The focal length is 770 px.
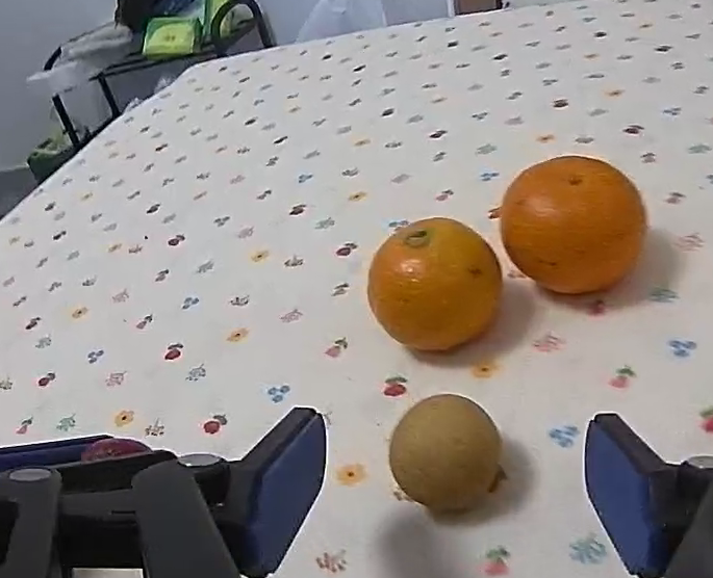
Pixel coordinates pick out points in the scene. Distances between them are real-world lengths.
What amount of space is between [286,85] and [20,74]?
2263 millimetres

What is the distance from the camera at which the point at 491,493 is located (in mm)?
182

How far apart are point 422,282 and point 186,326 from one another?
10.7 cm

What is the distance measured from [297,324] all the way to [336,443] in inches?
2.36

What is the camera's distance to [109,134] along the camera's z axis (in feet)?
1.625

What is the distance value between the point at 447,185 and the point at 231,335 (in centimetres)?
10.5

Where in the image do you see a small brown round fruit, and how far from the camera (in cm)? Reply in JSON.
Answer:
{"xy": [444, 451], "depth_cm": 17.2}

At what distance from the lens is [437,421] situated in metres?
0.177

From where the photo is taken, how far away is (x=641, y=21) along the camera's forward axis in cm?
39.3

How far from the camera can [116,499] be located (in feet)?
0.325

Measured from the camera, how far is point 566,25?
16.47 inches

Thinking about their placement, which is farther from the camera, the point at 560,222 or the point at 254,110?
the point at 254,110

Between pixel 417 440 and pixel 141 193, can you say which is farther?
pixel 141 193

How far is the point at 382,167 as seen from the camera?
1.109 ft

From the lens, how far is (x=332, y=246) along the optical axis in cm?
29.7

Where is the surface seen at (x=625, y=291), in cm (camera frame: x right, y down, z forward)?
(8.0, 0.1, 22.4)

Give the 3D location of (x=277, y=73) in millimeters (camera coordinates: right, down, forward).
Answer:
(-53, -140, 493)

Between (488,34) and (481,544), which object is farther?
(488,34)
